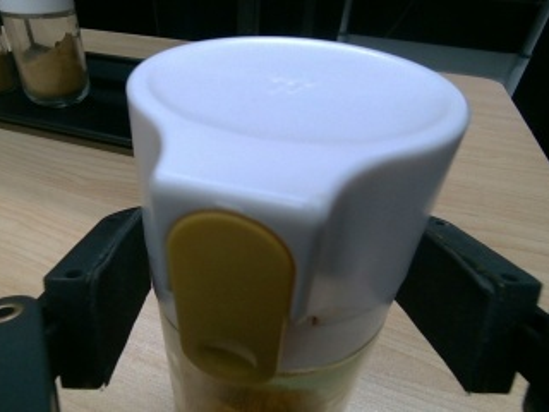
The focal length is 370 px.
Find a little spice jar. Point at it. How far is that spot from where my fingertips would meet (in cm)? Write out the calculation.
Where the fingertips would meet: pixel (267, 228), depth ≈ 11.2 cm
Little spice jar: pixel (40, 21), depth ≈ 28.0 cm
Ahead = object depth − fingertip depth = 28.0 − 11.2 = 16.8 cm
Right of the fingertips ≈ -15.8 cm
Down from the fingertips ≈ -14.7 cm
Distance = √(ahead² + right² + down²) = √(16.8² + (-15.8)² + (-14.7)²) = 27.3 cm
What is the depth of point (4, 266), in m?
0.183
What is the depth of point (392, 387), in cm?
13.5
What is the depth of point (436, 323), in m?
0.074
